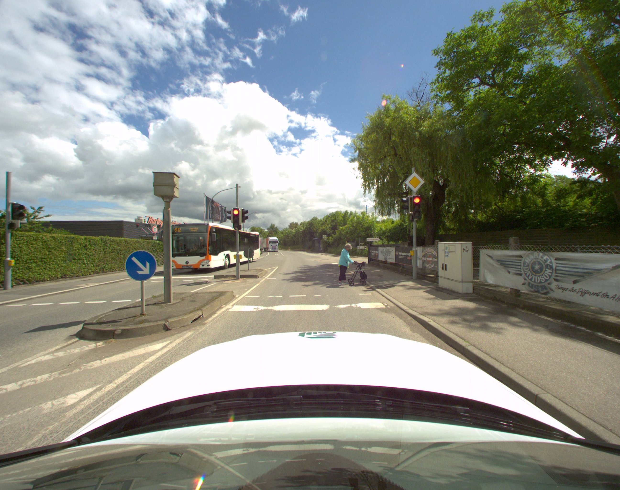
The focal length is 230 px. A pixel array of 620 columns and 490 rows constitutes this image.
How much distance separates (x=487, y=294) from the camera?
5682mm

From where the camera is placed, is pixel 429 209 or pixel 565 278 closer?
pixel 565 278

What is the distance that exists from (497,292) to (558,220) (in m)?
11.6

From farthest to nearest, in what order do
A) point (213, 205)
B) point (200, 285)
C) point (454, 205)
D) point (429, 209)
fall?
point (213, 205) → point (429, 209) → point (454, 205) → point (200, 285)

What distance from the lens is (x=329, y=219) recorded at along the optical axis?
49256mm

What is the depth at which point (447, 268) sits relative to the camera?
6748 millimetres

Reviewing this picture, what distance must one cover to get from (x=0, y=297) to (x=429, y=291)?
13.1 meters

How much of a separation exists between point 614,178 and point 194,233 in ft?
68.3

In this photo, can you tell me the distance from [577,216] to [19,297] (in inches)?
920

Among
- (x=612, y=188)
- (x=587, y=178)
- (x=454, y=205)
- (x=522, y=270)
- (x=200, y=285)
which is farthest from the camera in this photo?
(x=454, y=205)

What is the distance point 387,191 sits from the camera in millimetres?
17071

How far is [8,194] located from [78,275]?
4.40 meters

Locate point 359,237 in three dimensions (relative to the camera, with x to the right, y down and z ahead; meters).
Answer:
(7.13, -0.95, 36.84)

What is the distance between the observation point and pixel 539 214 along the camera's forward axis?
13543 millimetres

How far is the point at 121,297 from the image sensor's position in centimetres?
728

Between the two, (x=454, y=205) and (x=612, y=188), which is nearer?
(x=612, y=188)

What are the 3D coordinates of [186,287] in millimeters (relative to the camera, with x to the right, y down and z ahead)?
(-4779, 1617, 8653)

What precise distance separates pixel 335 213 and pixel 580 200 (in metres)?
37.9

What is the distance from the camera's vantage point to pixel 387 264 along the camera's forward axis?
13.2 metres

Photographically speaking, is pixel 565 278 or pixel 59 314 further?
pixel 59 314

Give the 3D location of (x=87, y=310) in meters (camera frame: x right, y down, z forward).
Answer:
(-5.61, 1.64, 5.74)

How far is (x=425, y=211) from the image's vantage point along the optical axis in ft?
57.8

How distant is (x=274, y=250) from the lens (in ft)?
208
